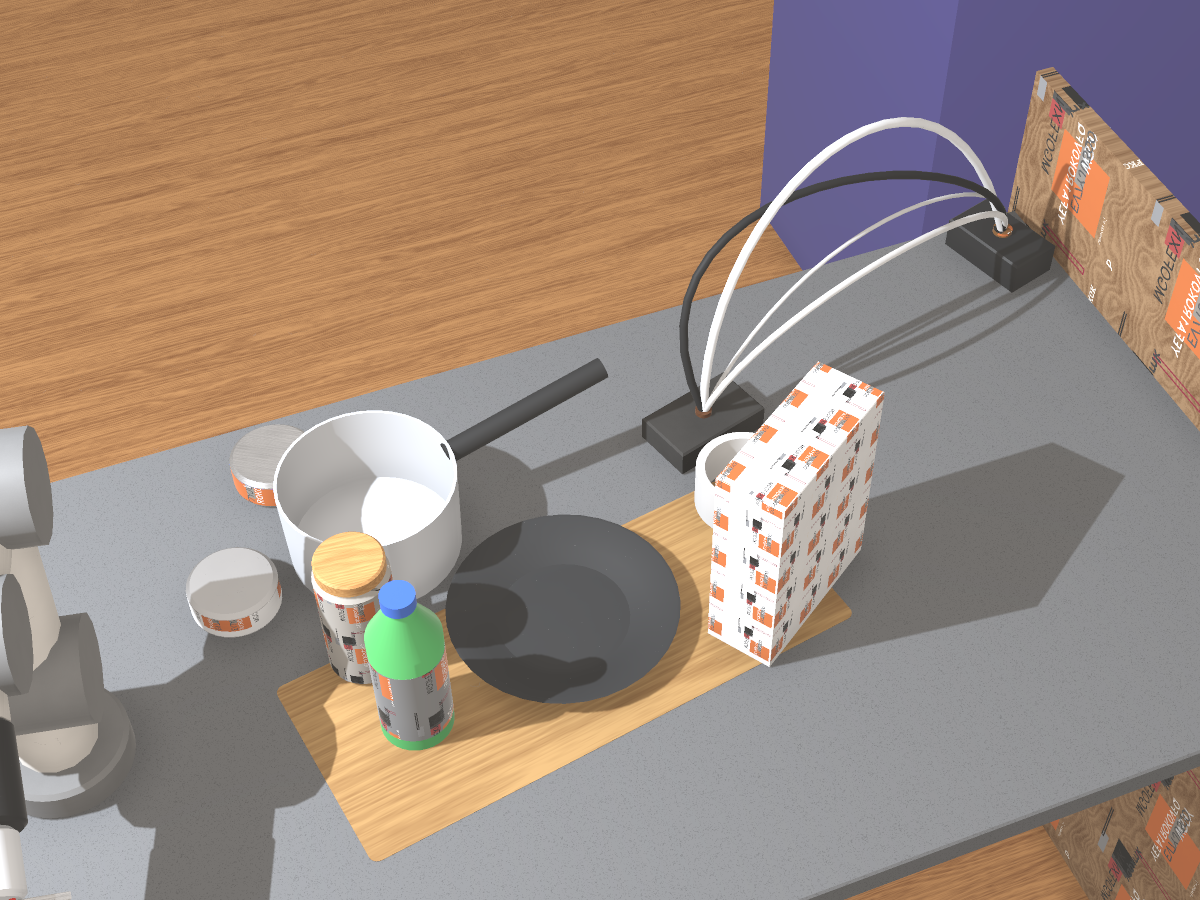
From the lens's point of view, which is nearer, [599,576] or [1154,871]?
[599,576]

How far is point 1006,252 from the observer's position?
1.91m

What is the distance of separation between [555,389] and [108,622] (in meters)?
0.47

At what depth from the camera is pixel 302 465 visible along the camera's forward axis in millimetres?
1688

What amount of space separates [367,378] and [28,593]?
165.5 centimetres

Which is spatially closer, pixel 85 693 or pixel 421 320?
pixel 85 693

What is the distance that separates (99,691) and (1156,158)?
192.6 centimetres

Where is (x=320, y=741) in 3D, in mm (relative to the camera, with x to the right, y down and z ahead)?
(-246, 257, 1554)

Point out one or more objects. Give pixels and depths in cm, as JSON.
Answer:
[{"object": "can", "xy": [234, 592], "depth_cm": 162.2}, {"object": "pot", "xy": [394, 482], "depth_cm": 174.9}]

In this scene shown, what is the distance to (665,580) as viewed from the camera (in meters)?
1.64

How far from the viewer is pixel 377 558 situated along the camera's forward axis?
150.6cm

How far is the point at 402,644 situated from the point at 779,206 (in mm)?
543

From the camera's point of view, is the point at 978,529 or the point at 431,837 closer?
the point at 431,837

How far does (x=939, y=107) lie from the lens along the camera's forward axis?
8.210 feet

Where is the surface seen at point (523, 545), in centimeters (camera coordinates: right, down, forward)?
(-7.3, 9.1, 168.0)

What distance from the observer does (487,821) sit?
59.00 inches

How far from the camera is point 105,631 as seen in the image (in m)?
1.64

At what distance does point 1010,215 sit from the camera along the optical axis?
6.396 ft
